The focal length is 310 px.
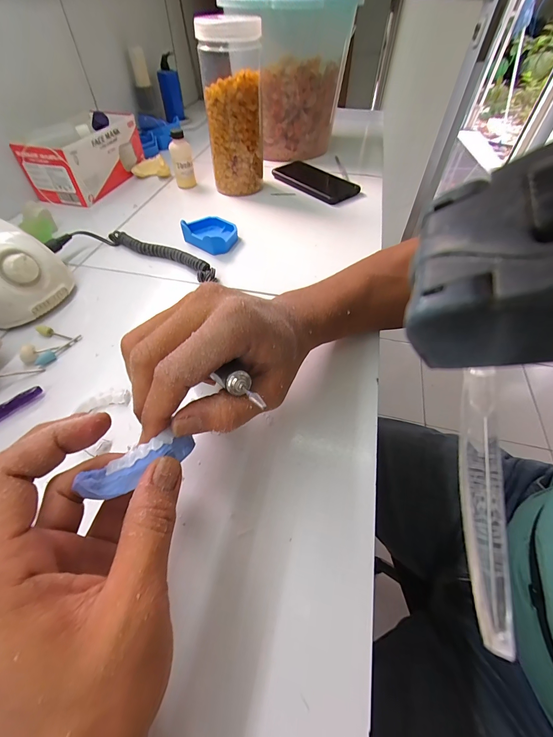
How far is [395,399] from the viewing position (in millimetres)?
1259

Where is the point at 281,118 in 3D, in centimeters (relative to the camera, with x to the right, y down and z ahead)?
(1.0, -48.6, 58.4)

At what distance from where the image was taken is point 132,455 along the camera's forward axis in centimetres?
16.6

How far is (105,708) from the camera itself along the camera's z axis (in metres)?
0.110

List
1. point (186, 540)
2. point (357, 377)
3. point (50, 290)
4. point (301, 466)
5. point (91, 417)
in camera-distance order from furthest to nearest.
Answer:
point (50, 290), point (357, 377), point (301, 466), point (186, 540), point (91, 417)

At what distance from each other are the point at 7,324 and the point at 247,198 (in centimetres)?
40.2

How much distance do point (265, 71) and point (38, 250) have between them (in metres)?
0.504

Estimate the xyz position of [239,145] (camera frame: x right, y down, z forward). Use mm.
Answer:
(-58, -354, 477)

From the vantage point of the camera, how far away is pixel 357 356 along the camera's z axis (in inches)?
12.37

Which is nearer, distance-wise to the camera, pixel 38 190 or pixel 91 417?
pixel 91 417

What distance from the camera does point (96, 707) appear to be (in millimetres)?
109

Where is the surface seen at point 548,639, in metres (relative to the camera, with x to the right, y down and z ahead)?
(0.238, 0.237, 0.283)

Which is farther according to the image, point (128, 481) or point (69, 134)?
point (69, 134)

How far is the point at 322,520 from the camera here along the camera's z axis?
22.6 centimetres

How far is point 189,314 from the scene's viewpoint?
0.177 metres

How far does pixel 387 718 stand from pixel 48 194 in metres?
0.870

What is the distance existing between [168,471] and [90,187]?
56.4 cm

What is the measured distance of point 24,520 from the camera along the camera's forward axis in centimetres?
12.7

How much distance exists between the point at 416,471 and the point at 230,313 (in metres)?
0.442

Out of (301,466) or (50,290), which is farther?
(50,290)

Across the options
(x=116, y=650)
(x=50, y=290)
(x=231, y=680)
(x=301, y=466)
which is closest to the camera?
(x=116, y=650)

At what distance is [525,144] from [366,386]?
2.611 meters

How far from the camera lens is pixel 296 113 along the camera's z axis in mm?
584
